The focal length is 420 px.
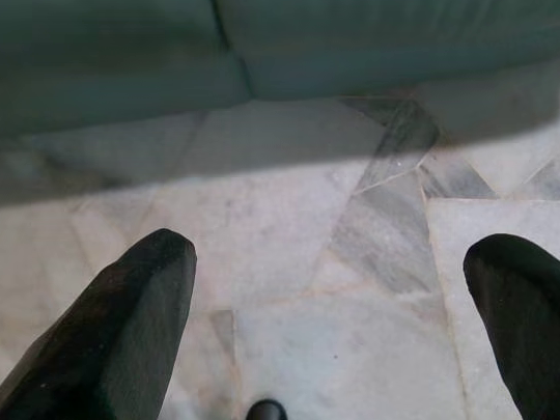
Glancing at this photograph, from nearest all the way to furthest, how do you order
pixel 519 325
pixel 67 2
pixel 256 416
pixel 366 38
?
pixel 519 325
pixel 67 2
pixel 366 38
pixel 256 416

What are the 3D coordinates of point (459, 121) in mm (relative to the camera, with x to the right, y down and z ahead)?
(322, -157, 738)

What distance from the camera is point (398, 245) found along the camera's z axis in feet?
2.260

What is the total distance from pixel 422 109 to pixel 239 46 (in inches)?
17.32

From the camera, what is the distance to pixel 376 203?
27.77 inches

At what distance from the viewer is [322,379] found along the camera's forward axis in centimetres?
65.0

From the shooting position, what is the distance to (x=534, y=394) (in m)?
0.074

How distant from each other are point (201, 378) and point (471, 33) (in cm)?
59.5

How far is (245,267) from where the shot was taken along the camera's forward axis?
691mm

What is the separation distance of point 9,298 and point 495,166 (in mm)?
854

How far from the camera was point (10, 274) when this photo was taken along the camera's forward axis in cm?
72.3

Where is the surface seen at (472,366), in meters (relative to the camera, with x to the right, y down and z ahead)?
(0.305, 0.248, 0.644)

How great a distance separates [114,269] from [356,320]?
0.627 meters

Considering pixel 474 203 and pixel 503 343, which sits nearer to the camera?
pixel 503 343

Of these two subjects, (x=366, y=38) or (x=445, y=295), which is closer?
(x=366, y=38)

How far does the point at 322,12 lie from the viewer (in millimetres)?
381

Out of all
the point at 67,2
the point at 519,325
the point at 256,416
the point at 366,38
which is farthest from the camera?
the point at 256,416

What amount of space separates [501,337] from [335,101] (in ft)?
2.303

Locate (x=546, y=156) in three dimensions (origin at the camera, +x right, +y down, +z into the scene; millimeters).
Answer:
(469, -95, 720)

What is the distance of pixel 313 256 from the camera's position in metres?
0.690

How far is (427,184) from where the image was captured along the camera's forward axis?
71.0 cm

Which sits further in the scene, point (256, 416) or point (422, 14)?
point (256, 416)

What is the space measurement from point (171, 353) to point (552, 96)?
87.6 cm
